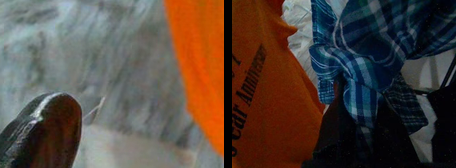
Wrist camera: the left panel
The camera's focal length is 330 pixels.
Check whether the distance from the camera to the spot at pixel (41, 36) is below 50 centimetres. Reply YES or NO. NO
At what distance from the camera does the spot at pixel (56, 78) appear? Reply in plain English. Measured from the camera, the spot at pixel (56, 78) is 101.8 centimetres away.
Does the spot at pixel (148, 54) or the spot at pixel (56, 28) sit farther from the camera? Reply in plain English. Of the spot at pixel (148, 54) and the spot at pixel (56, 28), the more distant from the viewpoint is the spot at pixel (56, 28).
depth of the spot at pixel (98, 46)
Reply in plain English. Along the camera's viewing axis, the spot at pixel (98, 46) is 103.9 centimetres out.
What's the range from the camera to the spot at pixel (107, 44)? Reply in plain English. The z-distance from the camera to the spot at pixel (107, 44) is 103.5 centimetres.
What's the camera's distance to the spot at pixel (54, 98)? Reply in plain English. The z-distance from the camera to the spot at pixel (54, 98) is 9.2 centimetres.
